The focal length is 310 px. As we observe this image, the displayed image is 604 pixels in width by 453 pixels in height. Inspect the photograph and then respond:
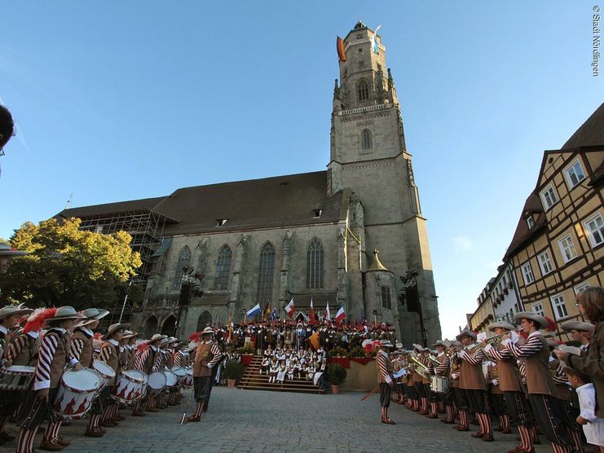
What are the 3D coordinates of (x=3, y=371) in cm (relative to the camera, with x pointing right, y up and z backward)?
(-391, -191, -407)

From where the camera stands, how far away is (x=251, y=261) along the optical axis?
87.7 ft

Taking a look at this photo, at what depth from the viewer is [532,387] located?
426cm

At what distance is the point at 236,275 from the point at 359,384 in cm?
1374

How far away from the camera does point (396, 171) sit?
30.1 meters

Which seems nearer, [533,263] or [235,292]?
[533,263]

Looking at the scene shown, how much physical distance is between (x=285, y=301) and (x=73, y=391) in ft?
65.0

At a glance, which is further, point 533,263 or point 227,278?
point 227,278

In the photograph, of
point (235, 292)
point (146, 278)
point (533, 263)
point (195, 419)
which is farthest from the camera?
point (146, 278)

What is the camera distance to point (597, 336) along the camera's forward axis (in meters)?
2.83

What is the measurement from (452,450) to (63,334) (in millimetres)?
5882

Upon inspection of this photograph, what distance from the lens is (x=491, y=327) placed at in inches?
225

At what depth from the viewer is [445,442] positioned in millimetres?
5273

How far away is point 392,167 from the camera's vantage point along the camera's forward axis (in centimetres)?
3039

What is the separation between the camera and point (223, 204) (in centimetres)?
3366

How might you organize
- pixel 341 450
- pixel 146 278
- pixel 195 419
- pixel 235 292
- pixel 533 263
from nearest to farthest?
pixel 341 450 → pixel 195 419 → pixel 533 263 → pixel 235 292 → pixel 146 278

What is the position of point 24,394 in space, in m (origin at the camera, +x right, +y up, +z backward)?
(-3.70, -2.24, -4.14)

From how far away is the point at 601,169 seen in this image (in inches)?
455

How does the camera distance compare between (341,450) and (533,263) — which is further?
(533,263)

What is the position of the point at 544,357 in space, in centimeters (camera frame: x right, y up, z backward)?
(337, -182, -432)

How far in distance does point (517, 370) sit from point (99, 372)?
6.79 meters

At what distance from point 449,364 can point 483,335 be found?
1034 mm

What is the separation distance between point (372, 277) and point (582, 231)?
1278cm
